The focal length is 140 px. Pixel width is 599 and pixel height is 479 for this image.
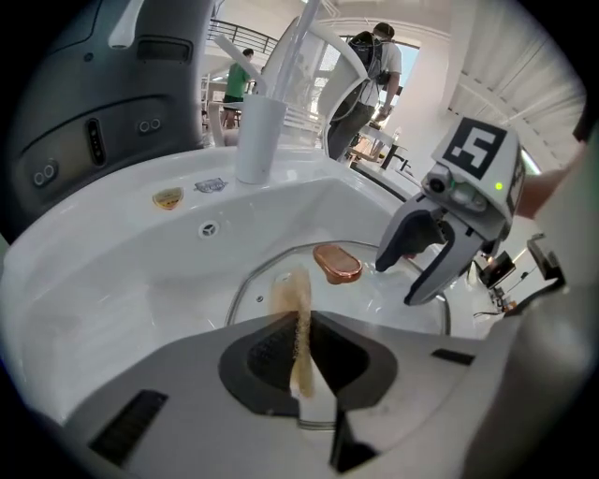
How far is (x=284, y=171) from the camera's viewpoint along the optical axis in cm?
24.2

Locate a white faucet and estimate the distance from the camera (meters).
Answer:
(258,140), 0.147 meters

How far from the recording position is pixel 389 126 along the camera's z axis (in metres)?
2.90

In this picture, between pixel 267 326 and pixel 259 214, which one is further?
pixel 259 214

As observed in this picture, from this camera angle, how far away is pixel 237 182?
0.590ft

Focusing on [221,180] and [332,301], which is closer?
[221,180]

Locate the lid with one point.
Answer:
(384, 294)

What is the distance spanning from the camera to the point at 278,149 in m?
0.26

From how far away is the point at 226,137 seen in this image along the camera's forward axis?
0.54 metres

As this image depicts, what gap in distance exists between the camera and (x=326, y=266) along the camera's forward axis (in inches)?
5.94

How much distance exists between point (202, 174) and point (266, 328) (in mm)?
215

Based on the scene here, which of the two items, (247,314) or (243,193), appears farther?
(247,314)

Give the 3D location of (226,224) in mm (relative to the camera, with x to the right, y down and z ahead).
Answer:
(-100, -22, 175)

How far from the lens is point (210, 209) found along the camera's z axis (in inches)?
5.75

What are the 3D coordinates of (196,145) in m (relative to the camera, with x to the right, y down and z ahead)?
(-0.296, -0.268, 0.296)

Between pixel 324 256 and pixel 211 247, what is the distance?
149 millimetres

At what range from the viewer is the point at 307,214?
0.31 m

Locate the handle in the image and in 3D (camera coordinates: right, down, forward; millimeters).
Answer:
(336,262), at (38, 24, 151)

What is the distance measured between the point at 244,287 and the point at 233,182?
171 millimetres

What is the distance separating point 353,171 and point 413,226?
0.25 metres
